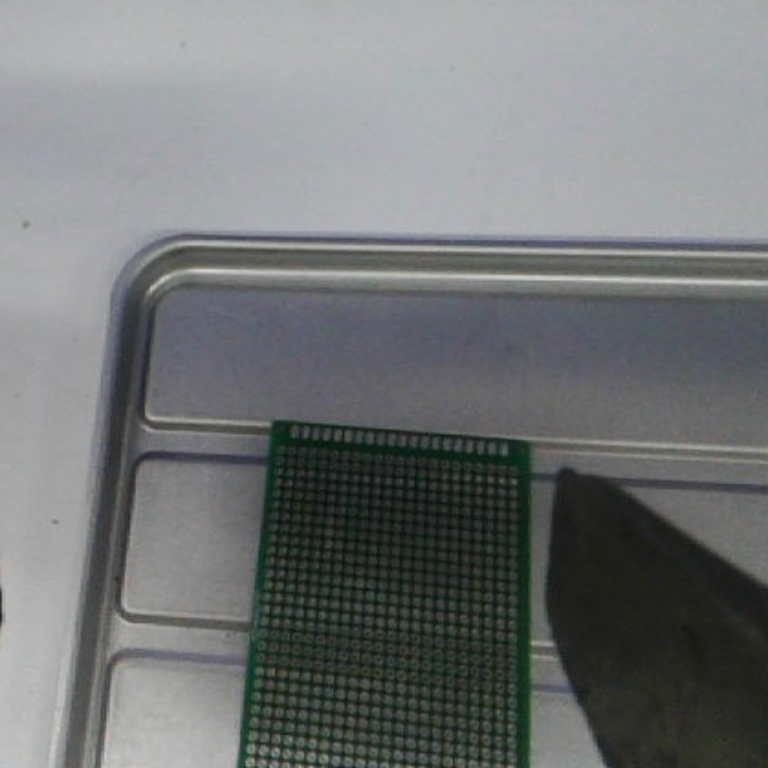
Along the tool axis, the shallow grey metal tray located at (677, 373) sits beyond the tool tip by 9.8 cm.
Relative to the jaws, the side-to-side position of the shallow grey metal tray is 9.6 cm right.
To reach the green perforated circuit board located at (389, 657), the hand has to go right.
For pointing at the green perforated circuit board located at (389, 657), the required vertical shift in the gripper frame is down.
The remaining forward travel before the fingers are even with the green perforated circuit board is 6.2 cm.
